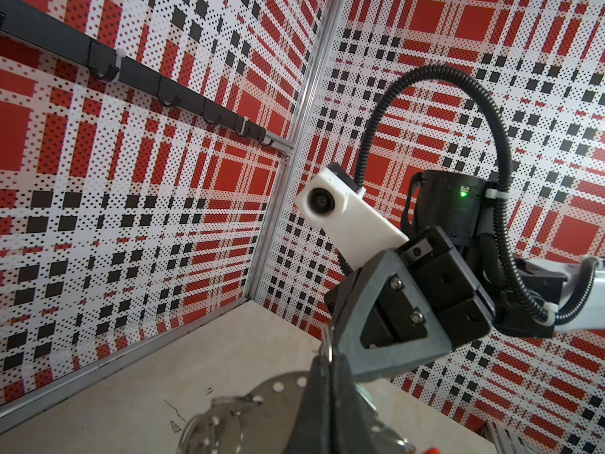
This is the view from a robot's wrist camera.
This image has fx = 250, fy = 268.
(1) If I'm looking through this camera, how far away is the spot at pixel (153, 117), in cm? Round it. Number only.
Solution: 43
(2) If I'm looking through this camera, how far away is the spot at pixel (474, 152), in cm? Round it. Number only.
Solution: 58
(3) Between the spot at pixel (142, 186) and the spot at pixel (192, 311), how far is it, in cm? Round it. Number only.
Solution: 35
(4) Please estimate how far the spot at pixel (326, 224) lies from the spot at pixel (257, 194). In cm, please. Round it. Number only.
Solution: 57
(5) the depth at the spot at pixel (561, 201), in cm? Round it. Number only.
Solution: 51
